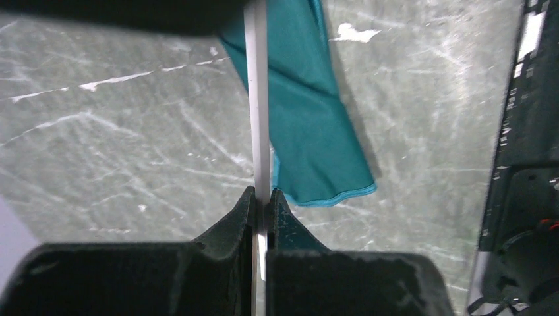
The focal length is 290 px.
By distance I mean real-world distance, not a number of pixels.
| distance between pixel (303, 149) and pixel (88, 37) | 253 millimetres |
| more distant of pixel (333, 91) / pixel (88, 37) | Pixel (88, 37) |
| closest between pixel (18, 108) and pixel (122, 218) | Pixel (18, 108) |
| estimated depth of pixel (244, 150) | 326 millimetres |
